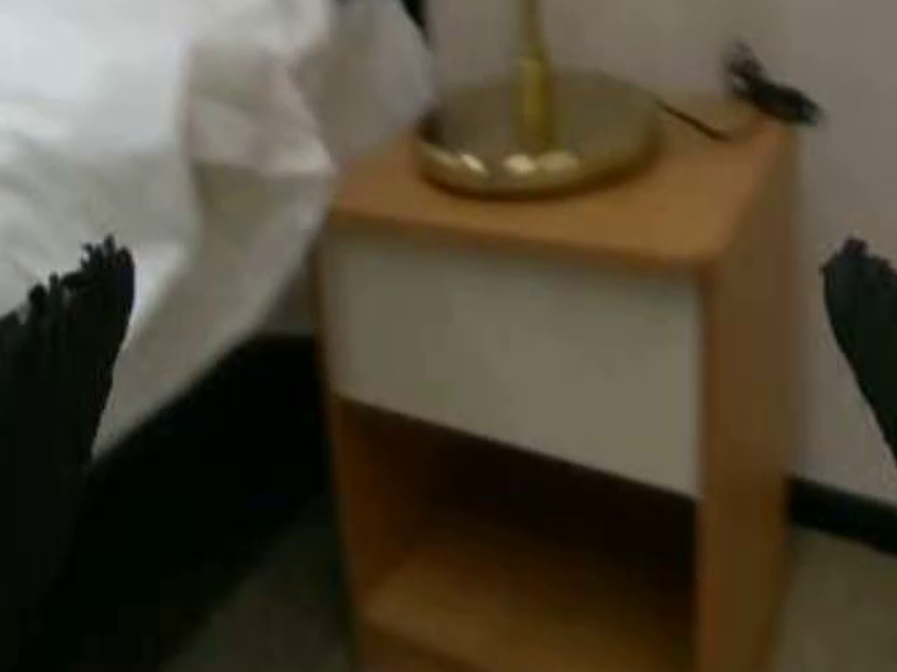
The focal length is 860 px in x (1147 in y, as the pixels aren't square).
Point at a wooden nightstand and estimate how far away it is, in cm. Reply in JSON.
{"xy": [564, 394], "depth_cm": 71.7}
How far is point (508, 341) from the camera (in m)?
0.734
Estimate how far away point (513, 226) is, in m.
0.693
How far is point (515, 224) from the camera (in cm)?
69.8
